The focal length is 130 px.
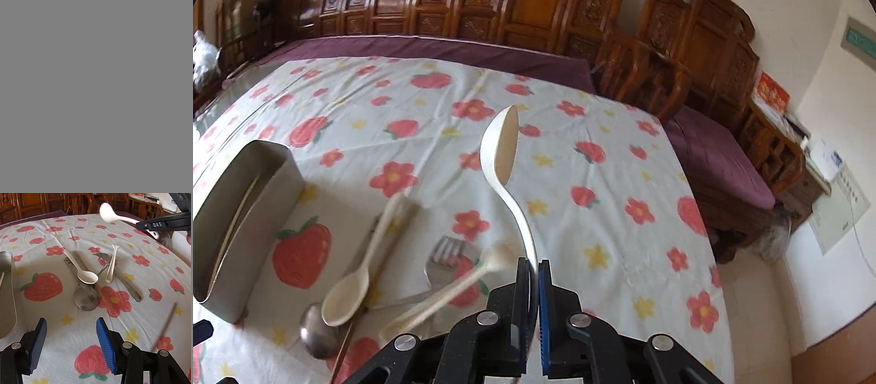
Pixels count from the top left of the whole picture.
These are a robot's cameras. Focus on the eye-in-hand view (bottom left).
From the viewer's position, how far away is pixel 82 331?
0.185m

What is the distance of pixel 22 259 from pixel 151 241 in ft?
1.602

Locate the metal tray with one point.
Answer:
(9,279)

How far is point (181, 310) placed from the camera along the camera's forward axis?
9.42 inches

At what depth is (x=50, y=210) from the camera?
40.79 inches

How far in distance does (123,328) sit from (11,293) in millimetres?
213

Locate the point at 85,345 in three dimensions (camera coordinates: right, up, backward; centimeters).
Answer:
(-1.2, -8.1, -16.9)

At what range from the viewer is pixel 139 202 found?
1.197 metres

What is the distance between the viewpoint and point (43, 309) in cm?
20.1

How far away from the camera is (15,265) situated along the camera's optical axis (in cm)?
27.4

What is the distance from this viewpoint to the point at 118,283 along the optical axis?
269mm

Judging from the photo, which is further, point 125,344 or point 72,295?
point 72,295

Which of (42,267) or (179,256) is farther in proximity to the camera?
(179,256)

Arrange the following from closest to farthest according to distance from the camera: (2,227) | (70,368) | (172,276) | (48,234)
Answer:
(70,368)
(172,276)
(48,234)
(2,227)

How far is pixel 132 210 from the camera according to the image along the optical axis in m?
1.346

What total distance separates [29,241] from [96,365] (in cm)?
40.3

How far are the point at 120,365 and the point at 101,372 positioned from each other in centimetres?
10.0

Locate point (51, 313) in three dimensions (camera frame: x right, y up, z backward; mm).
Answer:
(-71, -41, -198)
